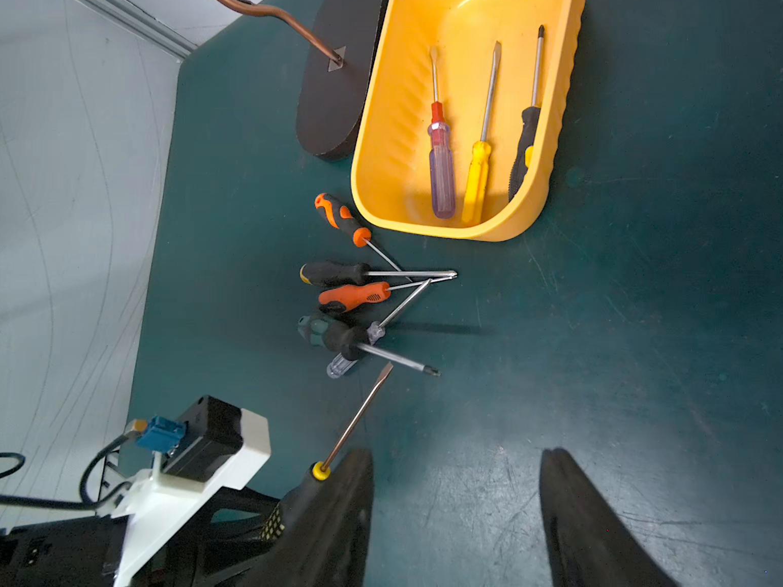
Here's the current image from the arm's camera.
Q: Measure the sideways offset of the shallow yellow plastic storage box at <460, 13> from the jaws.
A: right: 0.016 meters
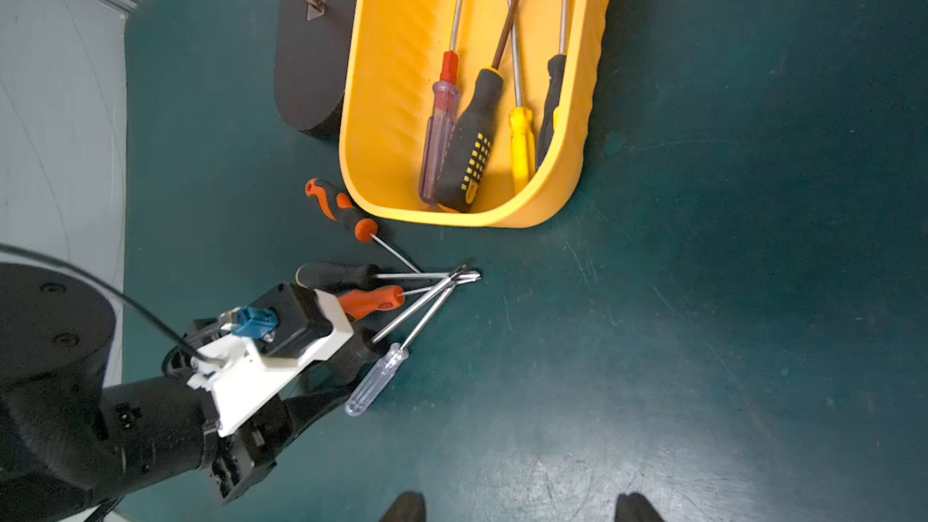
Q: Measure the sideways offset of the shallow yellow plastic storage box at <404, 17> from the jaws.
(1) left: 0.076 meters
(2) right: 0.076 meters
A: (1)
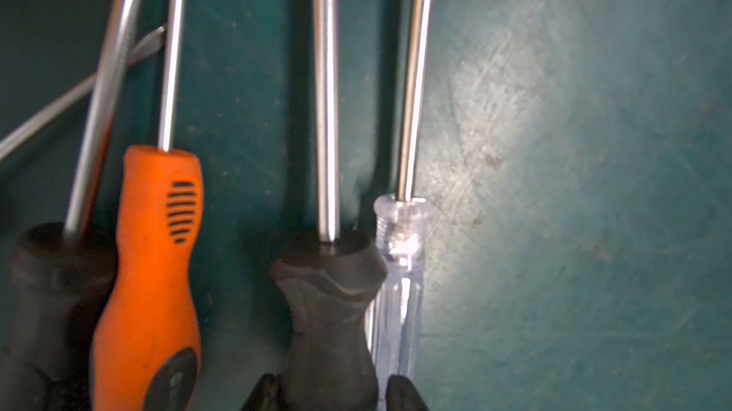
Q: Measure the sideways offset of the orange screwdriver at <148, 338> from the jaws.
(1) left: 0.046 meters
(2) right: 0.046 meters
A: (1)
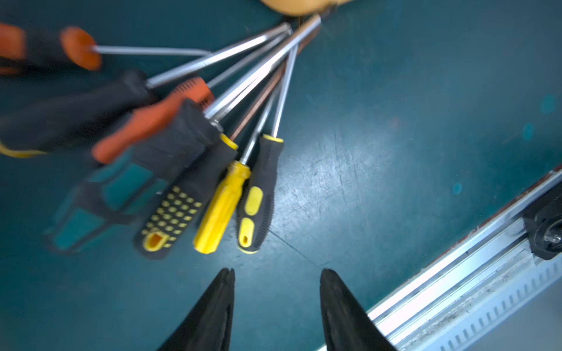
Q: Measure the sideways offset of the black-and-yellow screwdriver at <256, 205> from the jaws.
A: left: 0.016 meters
